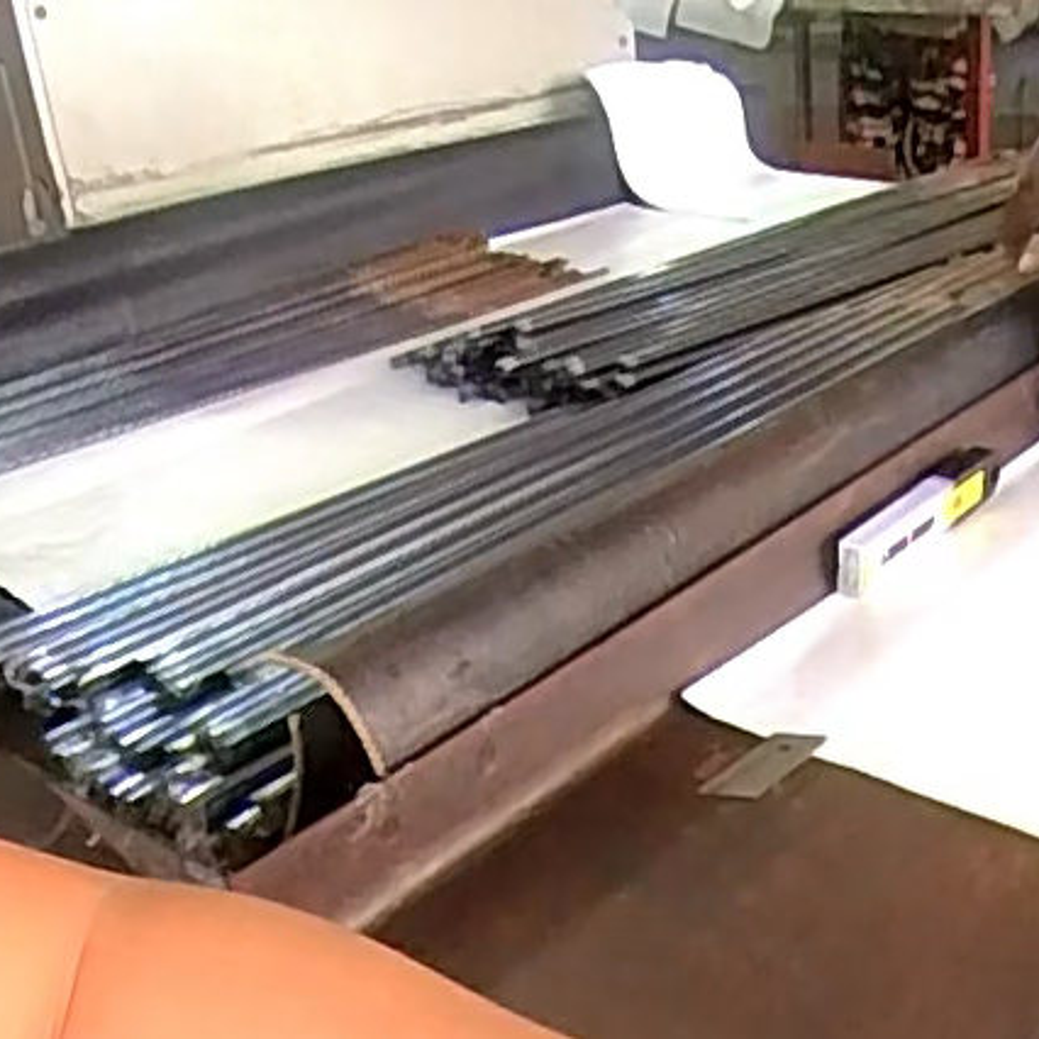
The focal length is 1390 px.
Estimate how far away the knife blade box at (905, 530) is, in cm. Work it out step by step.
Edge pixels: (833, 579), (993, 459)
Actual size ≈ 8.8 cm
Size in pixels = √((993 - 833)² + (579 - 459)²) = 200 px
Depth = focal length × actual size / size in pixels = 1390 × 8.8 / 200 = 61.2 cm
